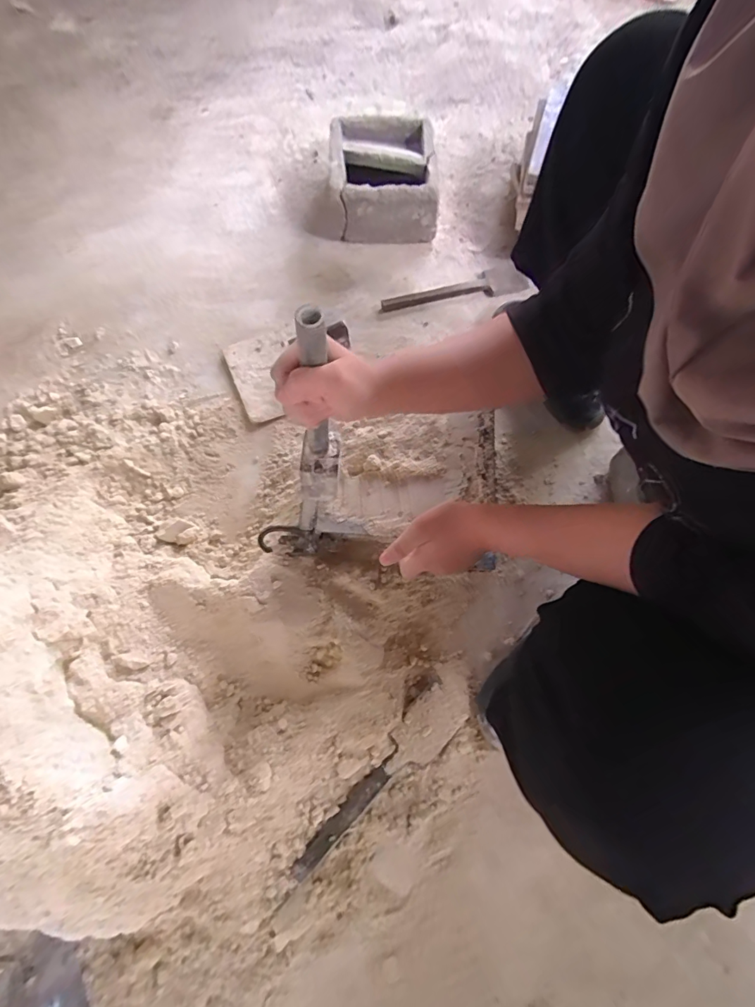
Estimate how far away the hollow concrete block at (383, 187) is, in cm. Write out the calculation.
Endpoints: (383, 114), (383, 243)
Physical size ≈ 24.7 cm
Size in the image = 243 − 114 = 129 px
Focal length ≈ 440 px
Depth = focal length × physical size ÷ size in the image = 440 × 24.7 ÷ 129 = 84.2 cm
